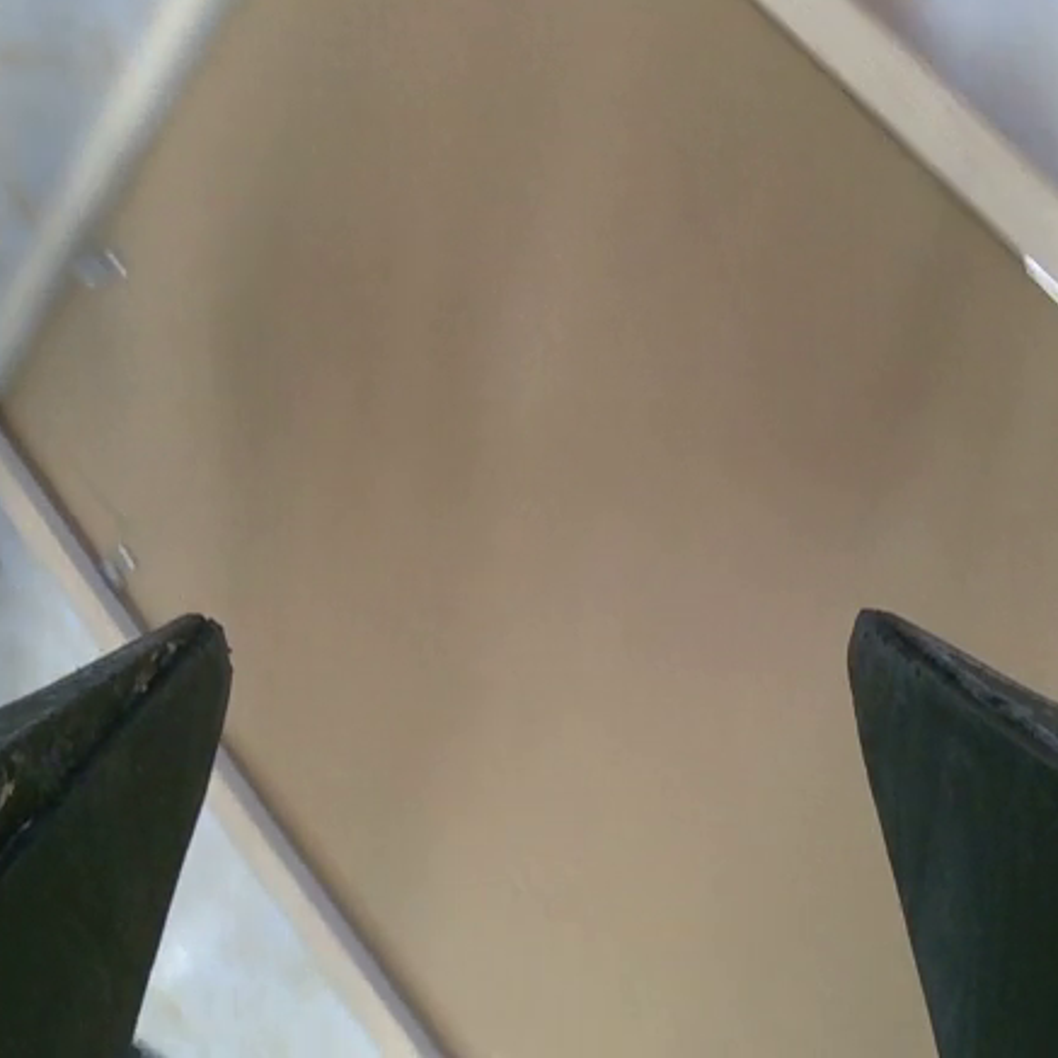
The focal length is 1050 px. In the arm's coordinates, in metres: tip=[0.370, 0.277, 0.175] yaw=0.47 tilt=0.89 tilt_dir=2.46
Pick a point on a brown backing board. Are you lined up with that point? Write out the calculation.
Brown backing board: pixel (567, 381)
Where the gripper would land if lowered vertically: (803, 518)
Gap right in the picture ~ -0.072 m
Gap up in the picture ~ 0.038 m
Picture right, in the arm's axes = (cos(yaw), sin(yaw)) = (cos(0.47), sin(0.47)) = (0.892, 0.453)
Picture up, in the arm's axes = (-sin(yaw), cos(yaw)) = (-0.453, 0.892)
Move = gap right * picture right + gap up * picture up = -0.072 * (0.892, 0.453) + 0.038 * (-0.453, 0.892) = (-0.081, 0.001) m
New position = tip + move = (0.370, 0.277) + (-0.081, 0.001) = (0.289, 0.278) m
Length of the move = sqrt((-0.081)**2 + 0.001**2) = 0.081 m
Lined up (within 0.02 m)? 0.081 >= 0.02, so no
